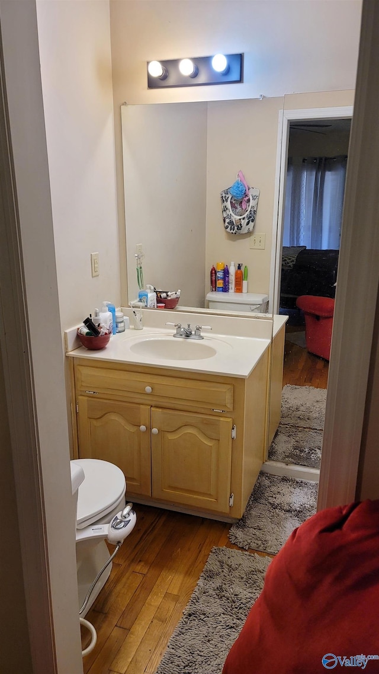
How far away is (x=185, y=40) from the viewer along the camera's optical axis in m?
2.26

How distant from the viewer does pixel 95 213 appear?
7.79 ft

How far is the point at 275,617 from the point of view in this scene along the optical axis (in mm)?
749

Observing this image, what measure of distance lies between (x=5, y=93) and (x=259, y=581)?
5.91 feet

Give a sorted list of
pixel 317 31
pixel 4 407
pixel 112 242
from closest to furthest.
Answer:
pixel 4 407 → pixel 317 31 → pixel 112 242

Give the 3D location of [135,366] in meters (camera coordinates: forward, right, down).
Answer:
(2.15, -0.24, 0.13)

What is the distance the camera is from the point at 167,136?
2.45m

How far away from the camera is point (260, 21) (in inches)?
84.4

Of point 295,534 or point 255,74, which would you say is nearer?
point 295,534

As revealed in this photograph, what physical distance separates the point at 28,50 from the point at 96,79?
1526mm

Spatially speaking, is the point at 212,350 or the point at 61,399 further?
the point at 212,350

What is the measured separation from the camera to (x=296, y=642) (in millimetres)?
700

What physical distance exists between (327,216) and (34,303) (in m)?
1.57

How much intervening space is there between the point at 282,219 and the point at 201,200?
420mm

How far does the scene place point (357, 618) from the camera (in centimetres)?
66

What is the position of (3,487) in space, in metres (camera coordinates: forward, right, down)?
(1.13, -0.43, 0.35)

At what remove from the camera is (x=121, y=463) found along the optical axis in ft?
7.52

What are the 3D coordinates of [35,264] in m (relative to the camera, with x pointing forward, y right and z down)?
(1.00, -0.31, -0.15)

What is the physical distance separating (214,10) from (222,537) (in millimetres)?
2330

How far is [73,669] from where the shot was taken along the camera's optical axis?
1.29m

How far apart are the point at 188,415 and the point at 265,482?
0.71m

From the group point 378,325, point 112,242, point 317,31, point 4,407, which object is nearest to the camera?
point 378,325

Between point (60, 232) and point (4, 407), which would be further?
point (60, 232)
